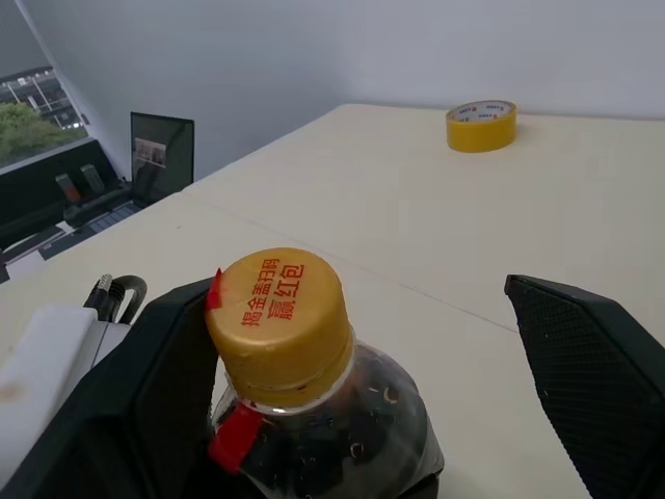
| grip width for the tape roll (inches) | 3.5 |
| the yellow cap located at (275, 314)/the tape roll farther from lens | tape roll |
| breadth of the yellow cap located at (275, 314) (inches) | 1.0 |
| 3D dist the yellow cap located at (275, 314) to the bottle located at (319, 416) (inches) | 1.2 |
